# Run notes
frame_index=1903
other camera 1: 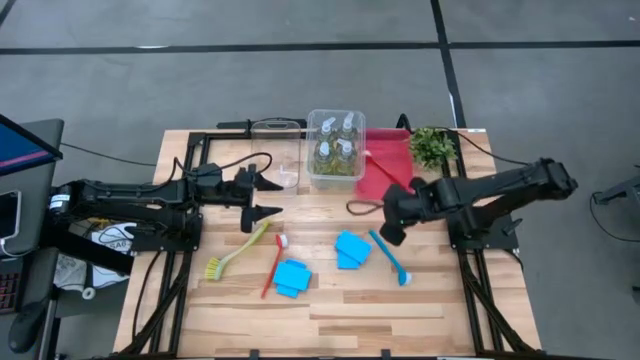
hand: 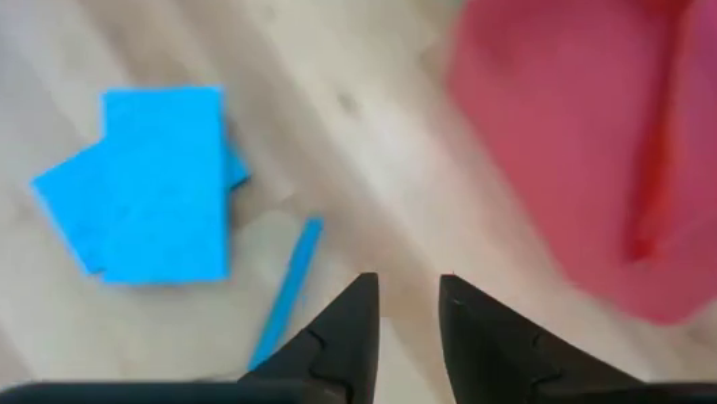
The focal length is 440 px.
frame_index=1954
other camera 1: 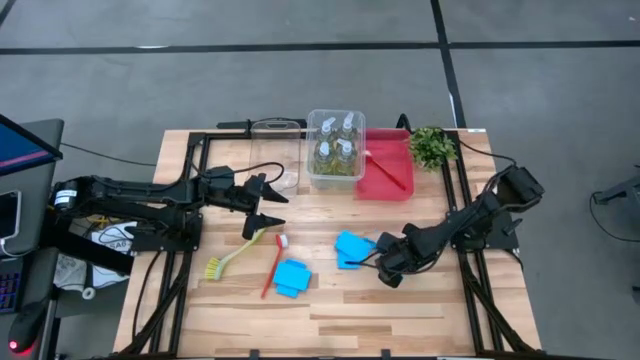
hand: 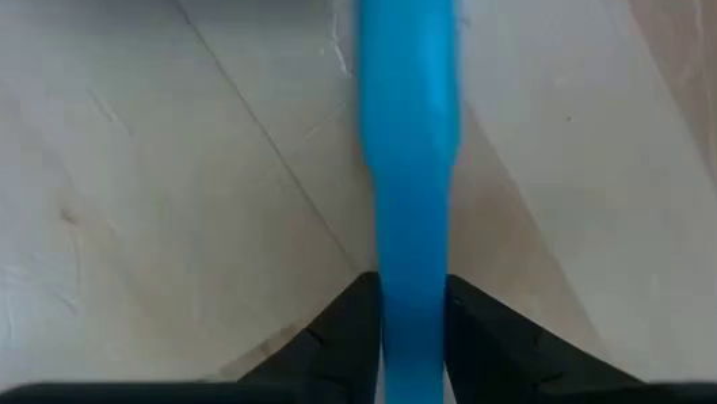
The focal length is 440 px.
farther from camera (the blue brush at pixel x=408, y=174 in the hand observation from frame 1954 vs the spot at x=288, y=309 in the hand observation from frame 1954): The spot at x=288, y=309 in the hand observation from frame 1954
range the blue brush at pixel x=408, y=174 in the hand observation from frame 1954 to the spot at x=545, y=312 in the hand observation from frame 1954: 3 in
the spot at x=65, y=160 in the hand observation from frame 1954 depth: 5 in
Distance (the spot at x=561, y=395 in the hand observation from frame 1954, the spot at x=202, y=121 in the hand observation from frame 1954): 4 in
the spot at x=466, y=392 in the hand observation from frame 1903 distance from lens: 3 in
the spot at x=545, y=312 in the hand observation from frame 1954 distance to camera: 5 in
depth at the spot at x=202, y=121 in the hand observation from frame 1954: 4 in
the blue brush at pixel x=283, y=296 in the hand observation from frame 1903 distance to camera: 11 in
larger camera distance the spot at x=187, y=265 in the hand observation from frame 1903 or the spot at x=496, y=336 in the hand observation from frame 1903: The spot at x=187, y=265 in the hand observation from frame 1903
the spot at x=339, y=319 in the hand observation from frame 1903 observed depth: 3 in
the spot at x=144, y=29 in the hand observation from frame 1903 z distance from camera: 11 in
